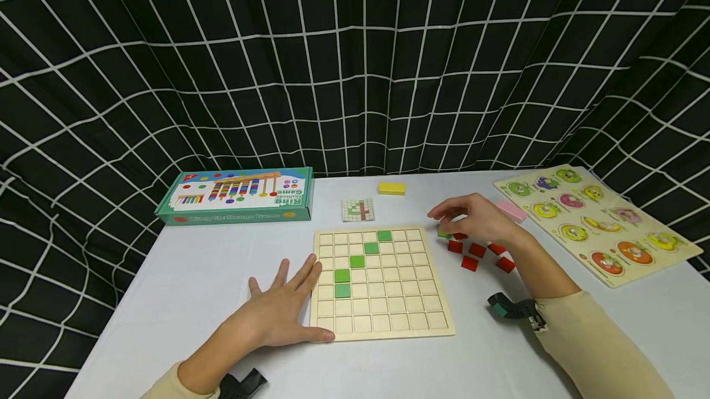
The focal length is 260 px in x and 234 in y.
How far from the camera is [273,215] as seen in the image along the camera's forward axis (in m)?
0.551

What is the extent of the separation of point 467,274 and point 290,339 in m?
0.315

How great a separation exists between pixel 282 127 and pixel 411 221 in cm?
34.8

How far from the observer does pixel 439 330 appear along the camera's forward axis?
40.2 centimetres

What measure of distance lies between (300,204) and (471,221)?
0.319 m

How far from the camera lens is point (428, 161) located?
645 mm

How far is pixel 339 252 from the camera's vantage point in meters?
0.507

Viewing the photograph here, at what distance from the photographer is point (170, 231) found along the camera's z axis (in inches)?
21.77

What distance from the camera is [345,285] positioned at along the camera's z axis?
0.459 metres

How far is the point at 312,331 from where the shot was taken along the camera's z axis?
0.382m

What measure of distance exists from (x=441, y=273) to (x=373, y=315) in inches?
5.72

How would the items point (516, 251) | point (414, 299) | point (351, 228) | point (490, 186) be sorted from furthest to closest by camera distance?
point (490, 186)
point (351, 228)
point (414, 299)
point (516, 251)

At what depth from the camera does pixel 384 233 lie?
52.8 cm

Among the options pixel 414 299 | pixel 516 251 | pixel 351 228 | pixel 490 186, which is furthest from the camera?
pixel 490 186

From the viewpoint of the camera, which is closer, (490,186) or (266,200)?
(266,200)

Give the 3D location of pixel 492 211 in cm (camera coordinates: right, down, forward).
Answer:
(22.8, 2.1, 41.7)

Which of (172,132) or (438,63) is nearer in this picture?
(438,63)

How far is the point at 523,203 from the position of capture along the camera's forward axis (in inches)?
22.57

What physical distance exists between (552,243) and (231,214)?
637 mm

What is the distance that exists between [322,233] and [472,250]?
0.293 m

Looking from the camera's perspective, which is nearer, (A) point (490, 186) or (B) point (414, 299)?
(B) point (414, 299)

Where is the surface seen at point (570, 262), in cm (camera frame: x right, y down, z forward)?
(40.0, 12.6, 47.7)

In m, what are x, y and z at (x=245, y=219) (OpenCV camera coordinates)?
(-0.216, 0.046, 0.550)
